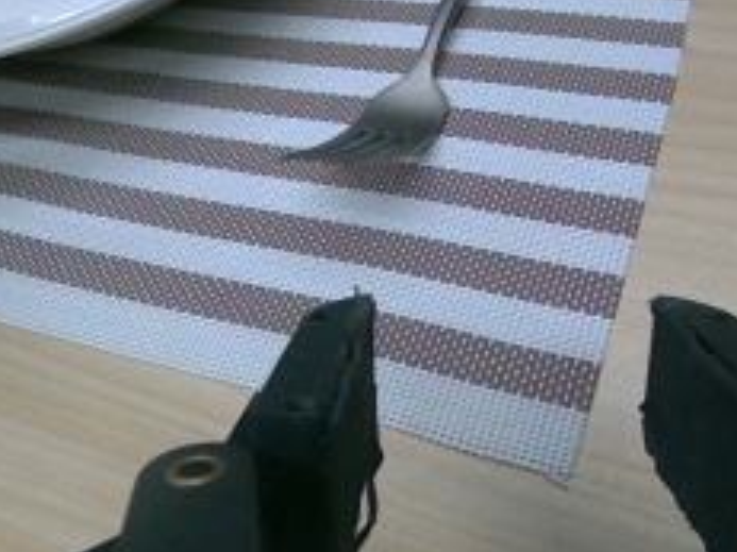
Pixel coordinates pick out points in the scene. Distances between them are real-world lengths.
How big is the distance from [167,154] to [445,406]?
118mm

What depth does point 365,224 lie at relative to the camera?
17.8 cm

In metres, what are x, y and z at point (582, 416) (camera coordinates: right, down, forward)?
(0.044, 0.029, 0.136)

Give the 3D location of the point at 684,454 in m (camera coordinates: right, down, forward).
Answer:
(0.040, 0.023, 0.083)

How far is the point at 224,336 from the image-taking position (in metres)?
0.169

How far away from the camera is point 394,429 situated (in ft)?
0.477

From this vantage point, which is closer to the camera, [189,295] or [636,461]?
[636,461]

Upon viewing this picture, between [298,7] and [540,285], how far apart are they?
0.140 metres

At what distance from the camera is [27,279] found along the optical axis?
0.645 ft

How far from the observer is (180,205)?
0.652ft

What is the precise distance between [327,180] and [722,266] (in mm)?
103

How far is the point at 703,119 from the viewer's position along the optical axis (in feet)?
0.565

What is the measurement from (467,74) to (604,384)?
10.4cm

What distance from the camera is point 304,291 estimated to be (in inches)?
6.75

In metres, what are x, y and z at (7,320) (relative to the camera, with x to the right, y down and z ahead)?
(-0.092, 0.012, 0.190)

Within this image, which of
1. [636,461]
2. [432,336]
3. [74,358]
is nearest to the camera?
[636,461]

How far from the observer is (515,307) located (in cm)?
15.4

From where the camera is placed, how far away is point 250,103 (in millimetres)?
217

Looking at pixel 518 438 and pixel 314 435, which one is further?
pixel 518 438

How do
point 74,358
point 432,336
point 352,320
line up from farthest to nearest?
1. point 74,358
2. point 432,336
3. point 352,320

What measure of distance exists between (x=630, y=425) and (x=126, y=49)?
20.6 centimetres

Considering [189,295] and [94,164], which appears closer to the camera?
[189,295]
